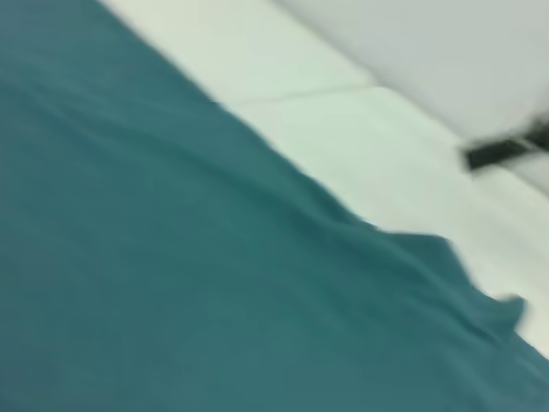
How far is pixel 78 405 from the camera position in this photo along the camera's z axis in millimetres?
320

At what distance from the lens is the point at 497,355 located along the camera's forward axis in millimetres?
497

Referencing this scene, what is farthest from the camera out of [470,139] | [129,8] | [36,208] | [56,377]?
[470,139]

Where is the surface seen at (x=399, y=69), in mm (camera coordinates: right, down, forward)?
(156, -170, 892)

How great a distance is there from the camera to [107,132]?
1.681ft

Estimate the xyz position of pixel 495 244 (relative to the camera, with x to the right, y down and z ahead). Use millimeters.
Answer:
(200, 35, 649)

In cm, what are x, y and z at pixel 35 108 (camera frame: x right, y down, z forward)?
(-16.5, -6.7, 49.7)

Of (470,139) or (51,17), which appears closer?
(51,17)

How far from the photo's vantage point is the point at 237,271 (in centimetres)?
44.8

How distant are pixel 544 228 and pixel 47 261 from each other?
529 mm

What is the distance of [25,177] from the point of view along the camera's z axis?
1.417 feet

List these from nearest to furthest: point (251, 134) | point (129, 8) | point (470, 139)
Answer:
1. point (251, 134)
2. point (129, 8)
3. point (470, 139)

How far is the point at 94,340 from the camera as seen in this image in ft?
1.160

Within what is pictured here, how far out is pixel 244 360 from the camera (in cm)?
38.7

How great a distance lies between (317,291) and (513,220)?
0.328 metres

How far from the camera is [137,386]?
13.50 inches

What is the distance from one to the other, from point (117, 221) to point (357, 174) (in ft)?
0.891

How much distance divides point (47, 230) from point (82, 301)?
0.055 metres

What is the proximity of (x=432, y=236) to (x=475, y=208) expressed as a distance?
0.134 metres

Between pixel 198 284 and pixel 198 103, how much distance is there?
22.7cm

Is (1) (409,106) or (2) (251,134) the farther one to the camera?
(1) (409,106)

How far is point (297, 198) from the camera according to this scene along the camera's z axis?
54.9 cm

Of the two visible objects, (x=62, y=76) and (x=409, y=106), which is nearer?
(x=62, y=76)
